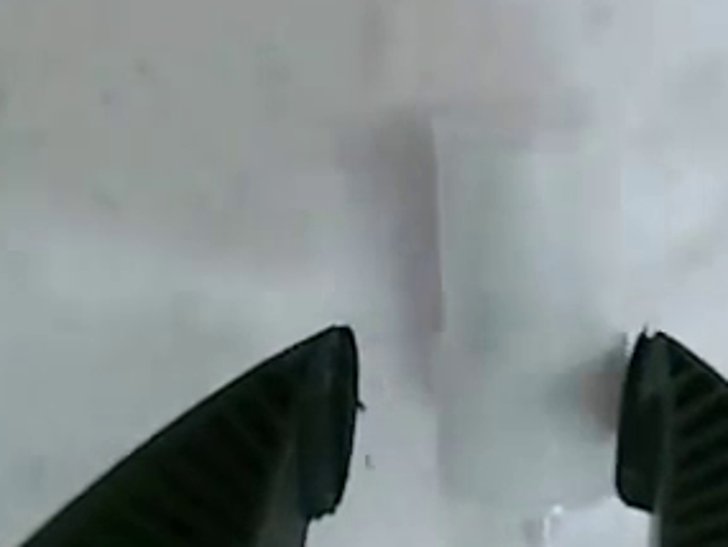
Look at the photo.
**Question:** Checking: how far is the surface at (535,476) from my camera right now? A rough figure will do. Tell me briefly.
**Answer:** Seen from the camera, the surface at (535,476) lies at a depth of 15 centimetres.

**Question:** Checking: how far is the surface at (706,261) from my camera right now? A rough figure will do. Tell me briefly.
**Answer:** Seen from the camera, the surface at (706,261) lies at a depth of 14 centimetres.

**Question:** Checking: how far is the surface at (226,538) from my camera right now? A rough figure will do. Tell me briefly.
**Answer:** Seen from the camera, the surface at (226,538) lies at a depth of 10 centimetres.

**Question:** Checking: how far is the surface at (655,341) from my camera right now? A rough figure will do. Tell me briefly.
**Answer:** Seen from the camera, the surface at (655,341) lies at a depth of 13 centimetres.

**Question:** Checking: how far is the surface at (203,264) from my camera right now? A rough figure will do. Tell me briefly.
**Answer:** Seen from the camera, the surface at (203,264) lies at a depth of 14 centimetres.

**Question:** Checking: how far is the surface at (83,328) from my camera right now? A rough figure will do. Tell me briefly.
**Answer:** Seen from the camera, the surface at (83,328) lies at a depth of 15 centimetres.

